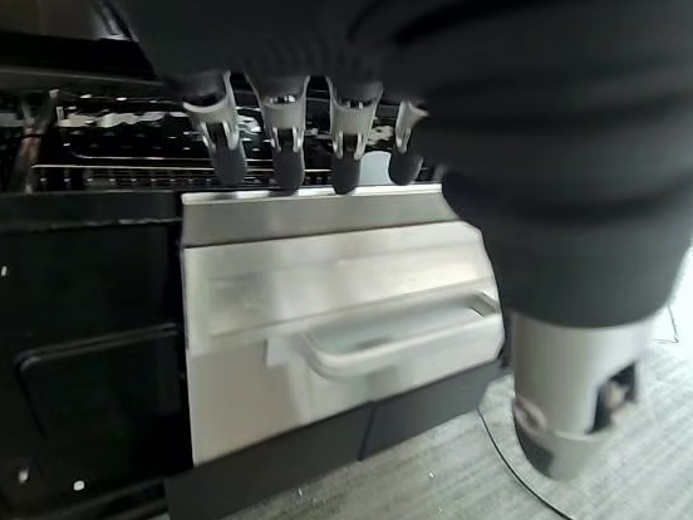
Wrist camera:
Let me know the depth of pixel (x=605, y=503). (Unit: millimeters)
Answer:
approximately 741 mm
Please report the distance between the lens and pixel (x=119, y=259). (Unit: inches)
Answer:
approximately 7.1 in
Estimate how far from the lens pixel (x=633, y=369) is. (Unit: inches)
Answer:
approximately 2.9 in
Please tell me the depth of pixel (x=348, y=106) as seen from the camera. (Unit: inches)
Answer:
approximately 5.2 in
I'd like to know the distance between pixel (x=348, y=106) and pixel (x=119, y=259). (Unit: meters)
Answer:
approximately 0.125 m
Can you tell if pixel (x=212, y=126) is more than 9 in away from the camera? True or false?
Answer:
false
